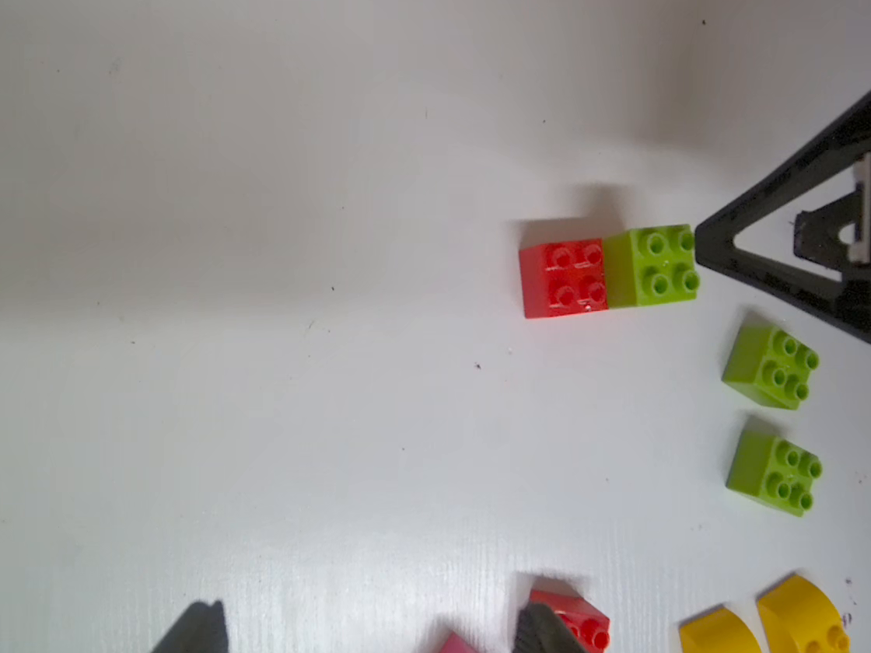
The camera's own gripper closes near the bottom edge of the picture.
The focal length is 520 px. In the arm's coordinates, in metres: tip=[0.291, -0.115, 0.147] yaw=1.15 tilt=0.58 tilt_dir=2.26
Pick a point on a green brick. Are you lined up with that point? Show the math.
Green brick: pixel (650, 256)
Going straight down, the gripper lands at: (283, 475)
Error right in the image: about 0.156 m
Error up in the image: about 0.088 m
Image right, in the arm's axes = (cos(yaw), sin(yaw)) = (cos(1.15), sin(1.15)) = (0.408, 0.913)
Image up, in the arm's axes = (-sin(yaw), cos(yaw)) = (-0.913, 0.408)
Move = error right * image right + error up * image up = 0.156 * (0.408, 0.913) + 0.088 * (-0.913, 0.408) = (-0.017, 0.178) m
Goal = tip + move = (0.291, -0.115) + (-0.017, 0.178) = (0.274, 0.063) m
Length of the move = sqrt((-0.017)^2 + 0.178^2) = 0.179 m
Lined up (within 0.02 m)? 0.179 >= 0.02, so no
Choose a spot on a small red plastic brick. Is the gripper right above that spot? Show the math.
Small red plastic brick: pixel (562, 270)
Going straight down, the gripper lands at: (283, 475)
Error right in the image: about 0.124 m
Error up in the image: about 0.085 m
Image right, in the arm's axes = (cos(yaw), sin(yaw)) = (cos(1.15), sin(1.15)) = (0.408, 0.913)
Image up, in the arm's axes = (-sin(yaw), cos(yaw)) = (-0.913, 0.408)
Move = error right * image right + error up * image up = 0.124 * (0.408, 0.913) + 0.085 * (-0.913, 0.408) = (-0.027, 0.148) m
Goal = tip + move = (0.291, -0.115) + (-0.027, 0.148) = (0.264, 0.033) m
Length of the move = sqrt((-0.027)^2 + 0.148^2) = 0.150 m
Lined up (within 0.02 m)? 0.150 >= 0.02, so no
